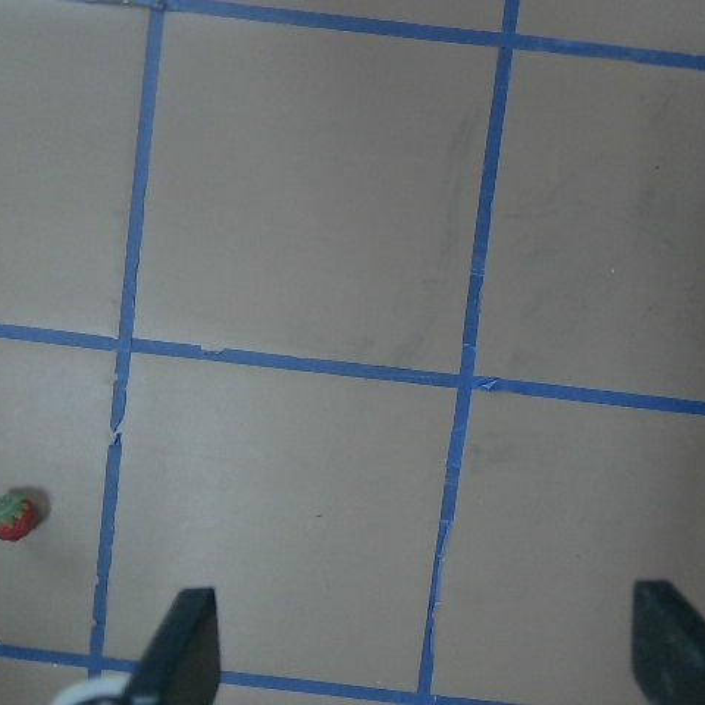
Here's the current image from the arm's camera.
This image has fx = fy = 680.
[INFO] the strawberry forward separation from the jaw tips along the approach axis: 30 centimetres
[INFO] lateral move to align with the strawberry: 26 centimetres left
